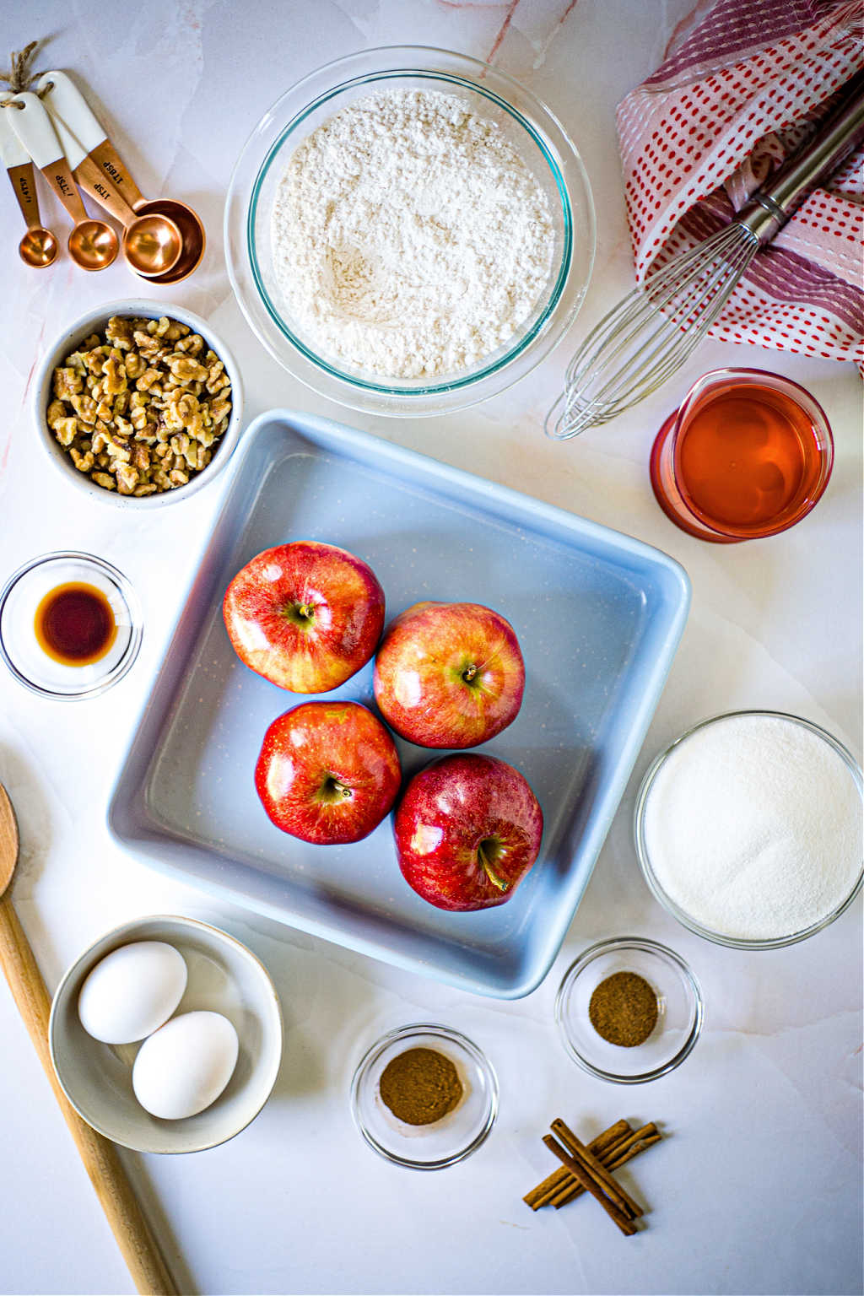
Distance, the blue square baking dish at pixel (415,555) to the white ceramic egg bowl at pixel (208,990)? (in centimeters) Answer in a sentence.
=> The distance of the blue square baking dish at pixel (415,555) from the white ceramic egg bowl at pixel (208,990) is about 27.3 cm.
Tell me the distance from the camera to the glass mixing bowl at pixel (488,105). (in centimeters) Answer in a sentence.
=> The glass mixing bowl at pixel (488,105) sits 51.8 cm from the camera.
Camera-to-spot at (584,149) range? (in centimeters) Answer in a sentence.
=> The depth of the spot at (584,149) is 53.9 cm.
